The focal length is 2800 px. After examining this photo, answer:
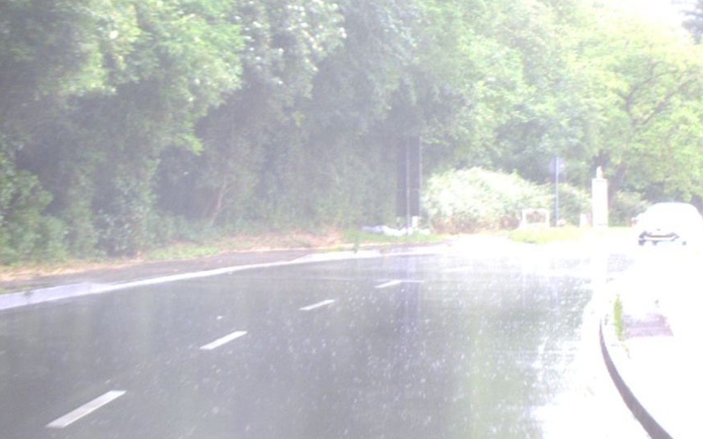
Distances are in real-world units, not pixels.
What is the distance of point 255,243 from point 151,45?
1231 cm

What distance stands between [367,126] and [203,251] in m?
14.6

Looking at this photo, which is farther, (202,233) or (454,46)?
(454,46)

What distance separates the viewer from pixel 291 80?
6056 centimetres

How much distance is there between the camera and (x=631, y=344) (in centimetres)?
2589

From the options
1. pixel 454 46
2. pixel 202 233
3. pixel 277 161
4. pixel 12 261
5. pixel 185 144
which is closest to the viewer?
pixel 12 261

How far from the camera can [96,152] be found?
53.2 m

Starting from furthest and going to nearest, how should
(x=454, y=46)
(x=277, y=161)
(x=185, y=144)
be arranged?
(x=454, y=46), (x=277, y=161), (x=185, y=144)

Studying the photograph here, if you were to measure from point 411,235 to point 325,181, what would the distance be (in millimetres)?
7493

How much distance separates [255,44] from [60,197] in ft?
33.1

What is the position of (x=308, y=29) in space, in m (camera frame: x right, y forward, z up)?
(-0.94, 61.06, 4.12)

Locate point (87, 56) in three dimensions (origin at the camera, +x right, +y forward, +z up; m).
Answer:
(-4.10, 43.31, 2.52)

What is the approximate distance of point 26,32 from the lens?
135ft

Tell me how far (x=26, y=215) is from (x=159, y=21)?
18.5ft

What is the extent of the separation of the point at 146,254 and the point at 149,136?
2.56 m

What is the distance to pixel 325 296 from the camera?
70538 mm

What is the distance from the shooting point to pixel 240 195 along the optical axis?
63.6 meters

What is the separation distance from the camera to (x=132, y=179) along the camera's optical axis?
54.8 meters

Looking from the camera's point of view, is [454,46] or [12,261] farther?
[454,46]

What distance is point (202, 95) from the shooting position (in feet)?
177

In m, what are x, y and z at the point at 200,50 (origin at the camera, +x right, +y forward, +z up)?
(-2.77, 51.35, 3.09)

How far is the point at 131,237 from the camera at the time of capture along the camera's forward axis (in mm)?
55684

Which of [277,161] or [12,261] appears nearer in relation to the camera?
[12,261]
